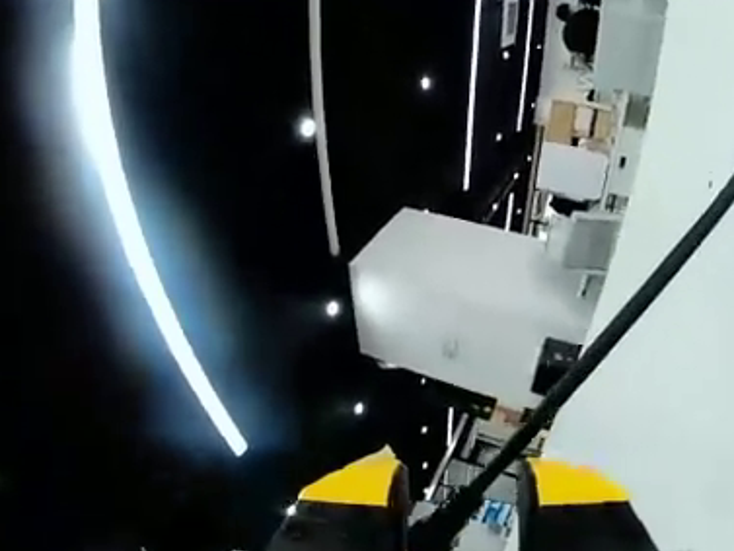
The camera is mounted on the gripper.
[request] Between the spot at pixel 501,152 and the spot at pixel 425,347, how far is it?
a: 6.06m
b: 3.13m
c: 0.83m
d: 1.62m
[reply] b: 3.13m
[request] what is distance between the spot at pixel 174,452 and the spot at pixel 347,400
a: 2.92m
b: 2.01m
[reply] b: 2.01m
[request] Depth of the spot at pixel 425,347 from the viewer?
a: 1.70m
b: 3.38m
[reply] b: 3.38m
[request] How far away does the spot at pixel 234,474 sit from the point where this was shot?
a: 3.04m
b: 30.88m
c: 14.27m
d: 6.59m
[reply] a: 3.04m
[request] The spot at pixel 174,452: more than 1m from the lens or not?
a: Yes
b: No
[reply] a: Yes
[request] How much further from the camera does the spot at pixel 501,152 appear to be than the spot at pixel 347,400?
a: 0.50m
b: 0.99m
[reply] b: 0.99m
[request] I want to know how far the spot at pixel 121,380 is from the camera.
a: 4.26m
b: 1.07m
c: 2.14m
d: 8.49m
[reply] c: 2.14m
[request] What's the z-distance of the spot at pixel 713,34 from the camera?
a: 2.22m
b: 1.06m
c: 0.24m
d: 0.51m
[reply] c: 0.24m
